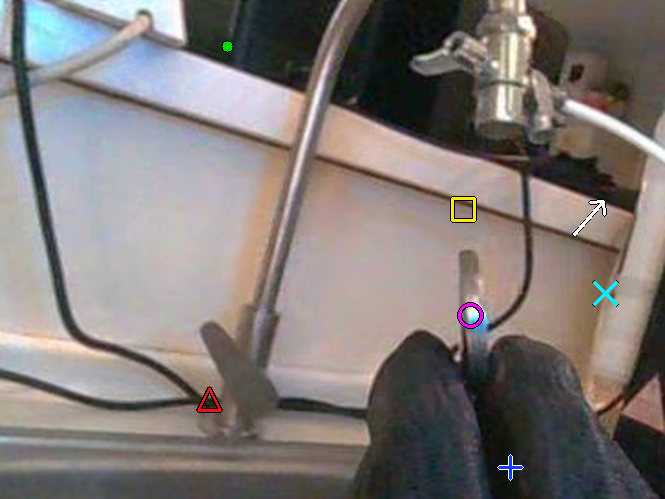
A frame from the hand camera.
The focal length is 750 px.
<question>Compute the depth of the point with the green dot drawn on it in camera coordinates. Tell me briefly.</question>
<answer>Looks like 63.1 cm.</answer>
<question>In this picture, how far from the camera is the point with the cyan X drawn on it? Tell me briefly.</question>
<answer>I'd estimate 71.5 cm.</answer>
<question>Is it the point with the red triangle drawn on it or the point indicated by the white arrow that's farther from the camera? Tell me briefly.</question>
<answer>The point indicated by the white arrow, I'd say.</answer>
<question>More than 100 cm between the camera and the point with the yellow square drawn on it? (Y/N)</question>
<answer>N</answer>
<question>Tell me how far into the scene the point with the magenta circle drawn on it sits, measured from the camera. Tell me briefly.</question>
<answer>Around 9.4 cm.</answer>
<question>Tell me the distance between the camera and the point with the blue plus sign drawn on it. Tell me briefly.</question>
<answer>Around 6.9 cm.</answer>
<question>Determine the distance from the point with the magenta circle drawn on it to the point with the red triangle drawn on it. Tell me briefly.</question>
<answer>Somewhere around 43.8 cm.</answer>
